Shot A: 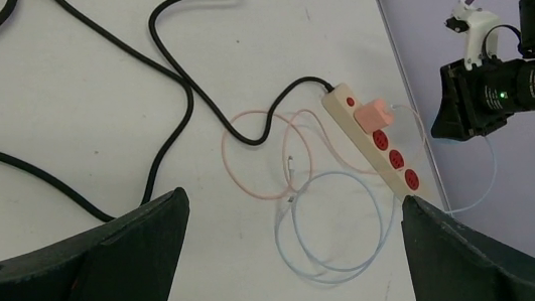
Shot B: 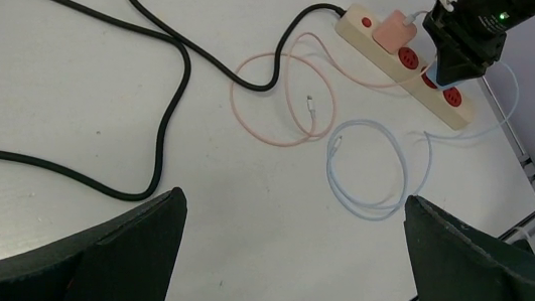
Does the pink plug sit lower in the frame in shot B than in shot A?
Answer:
No.
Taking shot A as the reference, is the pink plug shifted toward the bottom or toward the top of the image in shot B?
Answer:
Toward the top.
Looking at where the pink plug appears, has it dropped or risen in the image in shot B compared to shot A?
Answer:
Risen.
